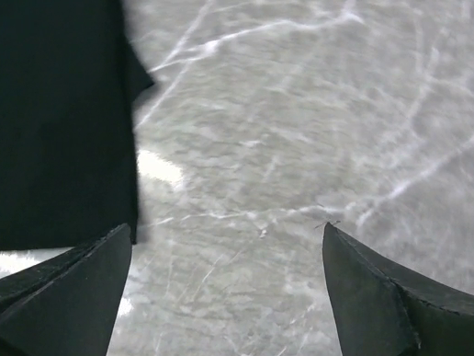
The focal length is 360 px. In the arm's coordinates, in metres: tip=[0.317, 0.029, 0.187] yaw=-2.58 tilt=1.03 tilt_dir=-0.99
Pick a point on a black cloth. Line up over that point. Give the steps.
Black cloth: pixel (41, 76)
Where the gripper would land: (239, 240)
Offset right in the image: about -0.180 m
Offset up in the image: about 0.146 m
Image right, in the arm's axes = (cos(yaw), sin(yaw)) = (cos(-2.58), sin(-2.58)) = (-0.846, -0.533)
Image up, in the arm's axes = (-sin(yaw), cos(yaw)) = (0.533, -0.846)
Move = offset right * image right + offset up * image up = -0.180 * (-0.846, -0.533) + 0.146 * (0.533, -0.846) = (0.230, -0.028) m
Target = tip + move = (0.317, 0.029) + (0.230, -0.028) = (0.547, 0.001) m
Length of the move = sqrt(0.230^2 + (-0.028)^2) = 0.232 m
Lined up before the move (within 0.02 m)? 0.232 >= 0.02, so no
